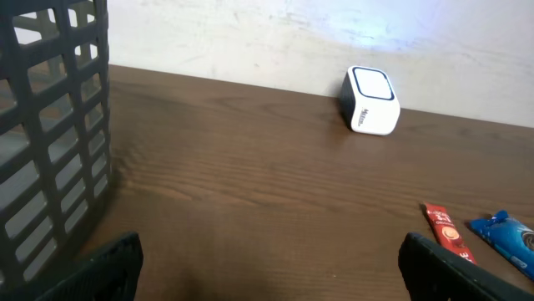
What's the spacing between the jaw tips and the red packet at (445, 232) (meters)? Format: JSON
Answer: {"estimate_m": 0.309}
Looking at the image, is the blue packet at (506, 234) situated on the gripper's left or right? Format: JSON
Answer: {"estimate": "right"}
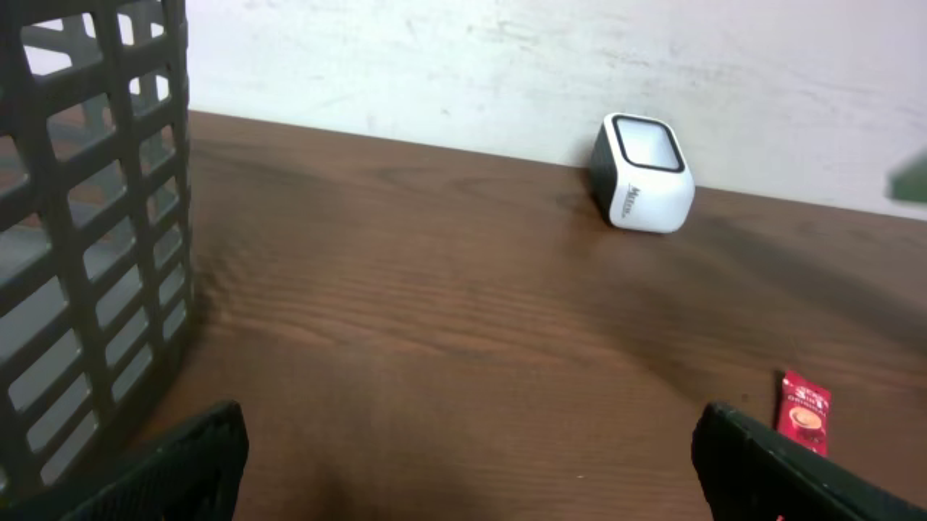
What's the spacing between the jaw tips and the red packet at (803, 407) (meters)? Format: JSON
Answer: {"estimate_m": 0.342}
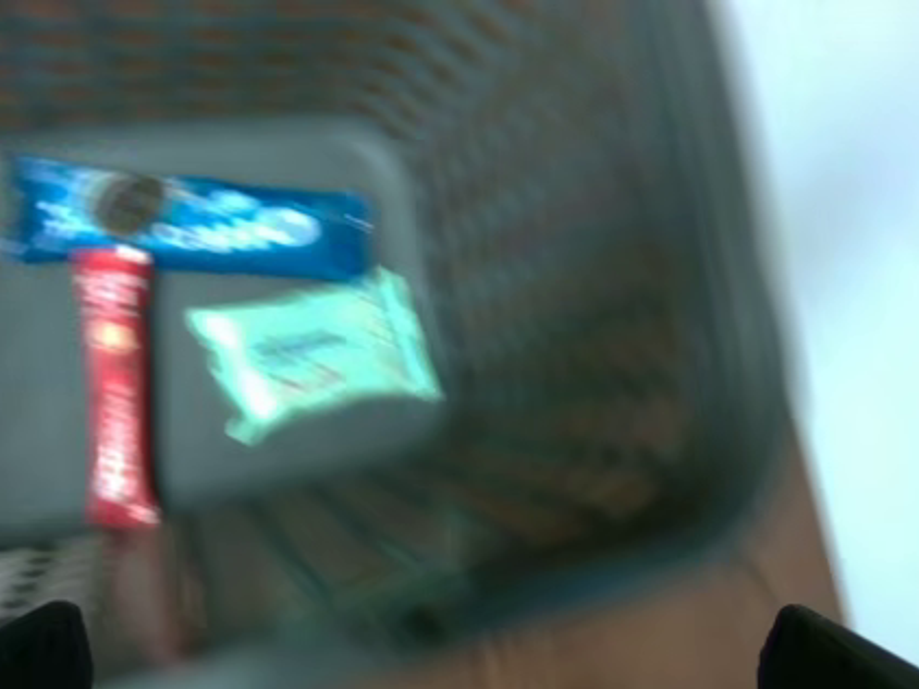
What's the spacing between the jaw tips and the blue Oreo pack at (210, 225) (meters)? Format: JSON
Answer: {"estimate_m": 0.368}
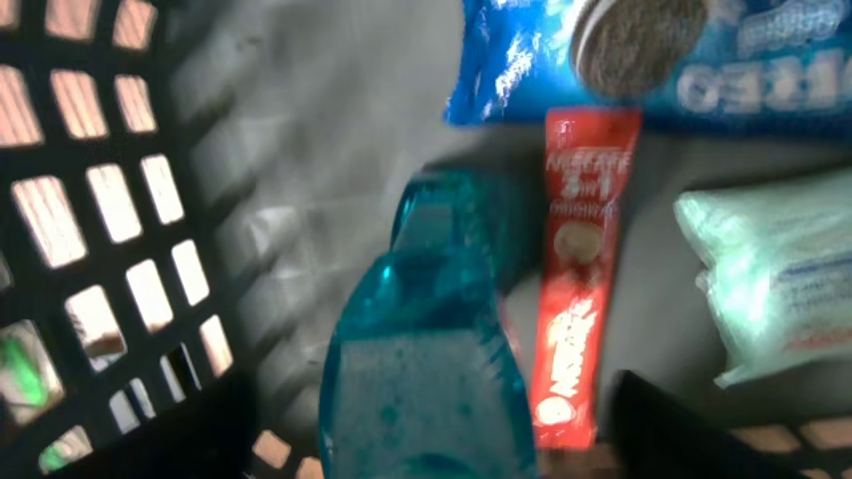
What's the spacing between the jaw tips and the blue Oreo pack at (759, 81) (meters)? Format: JSON
Answer: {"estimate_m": 0.156}
